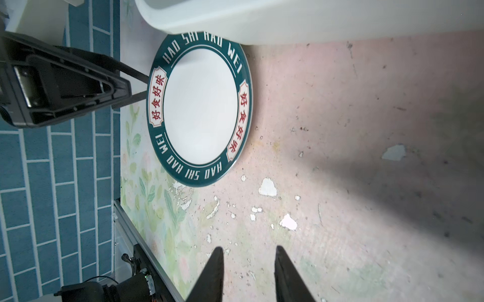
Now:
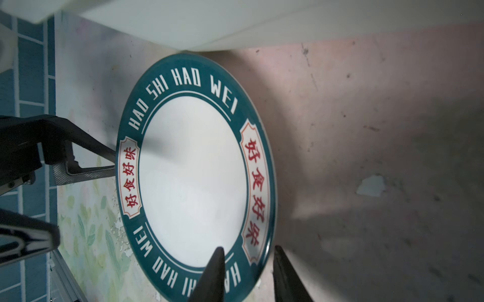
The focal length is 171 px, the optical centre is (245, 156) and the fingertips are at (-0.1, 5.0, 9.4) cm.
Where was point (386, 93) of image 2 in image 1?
[414, 81]
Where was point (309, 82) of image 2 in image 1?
[351, 71]
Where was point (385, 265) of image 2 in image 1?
[398, 211]
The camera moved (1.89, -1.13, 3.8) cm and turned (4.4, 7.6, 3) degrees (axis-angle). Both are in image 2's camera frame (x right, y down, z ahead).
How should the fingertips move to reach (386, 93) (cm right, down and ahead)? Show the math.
Same point in image 1: (414, 81)
Lens distortion: small
Corrected for the turn = (414, 81) rotated by (-4.4, -7.6, -3) degrees = (367, 96)
Parallax in x = 367 - 386 = -19 px
Pixels from centre = 367 - 245 = 122 px
Depth = (focal length * move right - pixels from centre * move ahead) / parallax = (171 * 1.89 - 122 * 3.8) / (-19) = (323.19 - 463.6) / (-19) = -140.41 / (-19) = 7.4 cm
Right of the camera = (x - centre x) * depth / focal length = (386 - 245) * 7.4 / 171 = 6.1 cm
Down from the camera = (y - centre y) * depth / focal length = (93 - 156) * 7.4 / 171 = -2.7 cm
From the fingertips = (right, down, depth) - fingertips = (6.1, -2.7, 7.4) - (-0.1, 5.0, 9.4) = (6.2, -7.7, -2.0) cm
Between the fingers? no
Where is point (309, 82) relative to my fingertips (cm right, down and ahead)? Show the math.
Same point in image 1: (351, 71)
Lens distortion: small
Corrected for the turn = (351, 71) rotated by (-4.4, -7.6, -3) degrees = (315, 87)
Parallax in x = 315 - 309 = 6 px, too small to triangulate
Depth ~ 9.3 cm
Right of the camera ~ 3.5 cm
Down from the camera ~ -3.8 cm
From the fingertips = (right, down, depth) - fingertips = (3.5, -3.8, 9.3) - (-0.1, 5.0, 9.4) = (3.6, -8.8, -0.1) cm
Between the fingers? no
